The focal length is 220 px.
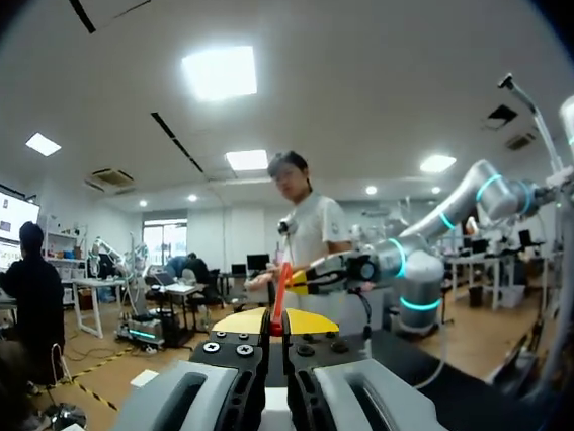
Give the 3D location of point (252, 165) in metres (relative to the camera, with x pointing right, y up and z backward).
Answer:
(-0.563, 0.819, -3.445)

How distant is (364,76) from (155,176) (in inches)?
143.26

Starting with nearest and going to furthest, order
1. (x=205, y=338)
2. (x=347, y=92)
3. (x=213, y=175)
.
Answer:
1. (x=347, y=92)
2. (x=205, y=338)
3. (x=213, y=175)

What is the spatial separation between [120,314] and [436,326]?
4.62m

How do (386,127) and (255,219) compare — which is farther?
(255,219)

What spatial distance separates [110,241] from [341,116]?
17.830ft

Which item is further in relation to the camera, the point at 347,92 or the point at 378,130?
the point at 378,130

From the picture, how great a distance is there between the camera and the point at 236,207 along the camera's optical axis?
503.4cm

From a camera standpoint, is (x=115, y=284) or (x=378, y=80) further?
(x=115, y=284)

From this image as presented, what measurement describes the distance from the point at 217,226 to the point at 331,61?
169.24 inches

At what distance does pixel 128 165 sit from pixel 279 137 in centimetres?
250.9

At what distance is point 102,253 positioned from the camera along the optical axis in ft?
9.27

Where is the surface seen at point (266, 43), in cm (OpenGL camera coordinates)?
(-14.4, 136.1, -128.7)

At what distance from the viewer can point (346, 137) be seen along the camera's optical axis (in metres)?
2.80

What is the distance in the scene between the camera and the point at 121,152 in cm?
235.4

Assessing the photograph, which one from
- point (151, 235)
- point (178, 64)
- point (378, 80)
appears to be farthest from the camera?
point (151, 235)

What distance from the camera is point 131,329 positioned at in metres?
1.81

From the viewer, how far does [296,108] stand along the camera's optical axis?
2.16 m

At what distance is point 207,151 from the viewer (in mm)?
2843

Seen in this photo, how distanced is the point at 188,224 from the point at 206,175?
70.78 inches

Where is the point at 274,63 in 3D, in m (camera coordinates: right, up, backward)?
(-0.092, 1.313, -1.515)

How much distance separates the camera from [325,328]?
3.09 inches

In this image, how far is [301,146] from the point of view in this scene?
117.78 inches
